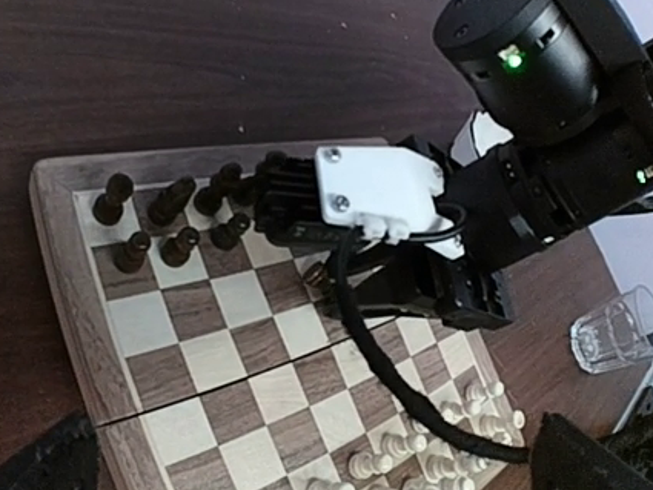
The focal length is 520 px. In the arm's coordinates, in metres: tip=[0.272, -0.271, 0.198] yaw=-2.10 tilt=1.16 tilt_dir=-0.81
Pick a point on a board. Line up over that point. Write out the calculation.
Board: at (228, 393)
Where the gripper would land: (124, 476)
Gap right in the picture ≈ 0.050 m
Gap up in the picture ≈ 0.051 m
Picture right, in the arm's axes = (cos(yaw), sin(yaw)) = (cos(-2.10), sin(-2.10)) = (-0.505, -0.863)
Picture up, in the arm's axes = (-sin(yaw), cos(yaw)) = (0.863, -0.505)
Move = gap right × picture right + gap up × picture up = 0.050 × (-0.505, -0.863) + 0.051 × (0.863, -0.505) = (0.019, -0.069) m
Goal = tip + move = (0.272, -0.271) + (0.019, -0.069) = (0.291, -0.340) m
Distance to move = √(0.019² + (-0.069)²) = 0.072 m
Lined up to begin with (within 0.02 m)? 0.072 ≥ 0.02, so no
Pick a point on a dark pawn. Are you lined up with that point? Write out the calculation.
Dark pawn: at (108, 206)
Where the gripper would land: (124, 476)
Gap right in the picture ≈ -0.036 m
Gap up in the picture ≈ 0.129 m
Picture right, in the arm's axes = (cos(yaw), sin(yaw)) = (cos(-2.10), sin(-2.10)) = (-0.505, -0.863)
Picture up, in the arm's axes = (-sin(yaw), cos(yaw)) = (0.863, -0.505)
Move = gap right × picture right + gap up × picture up = -0.036 × (-0.505, -0.863) + 0.129 × (0.863, -0.505) = (0.130, -0.034) m
Goal = tip + move = (0.272, -0.271) + (0.130, -0.034) = (0.402, -0.305) m
Distance to move = √(0.130² + (-0.034)²) = 0.134 m
Lined up (within 0.02 m)? 0.134 ≥ 0.02, so no
